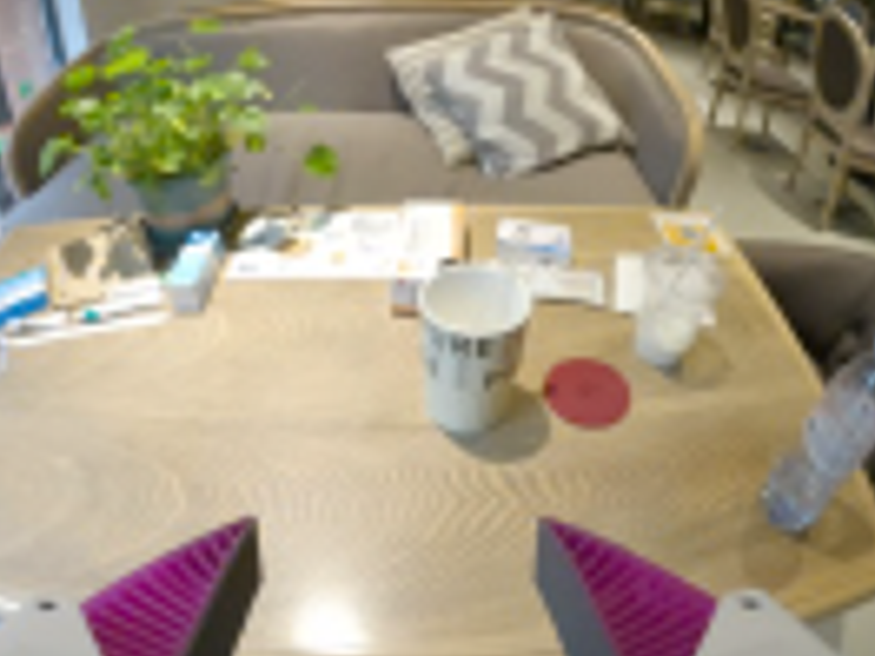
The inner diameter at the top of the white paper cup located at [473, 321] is 83 millimeters.
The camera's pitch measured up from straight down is 47 deg.
